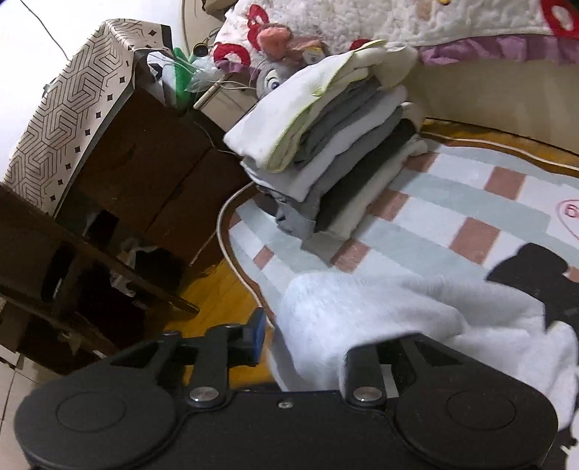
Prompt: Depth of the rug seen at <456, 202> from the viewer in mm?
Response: approximately 424 mm

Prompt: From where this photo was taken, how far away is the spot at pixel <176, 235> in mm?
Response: approximately 803 mm

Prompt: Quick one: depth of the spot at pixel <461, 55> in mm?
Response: approximately 328 mm

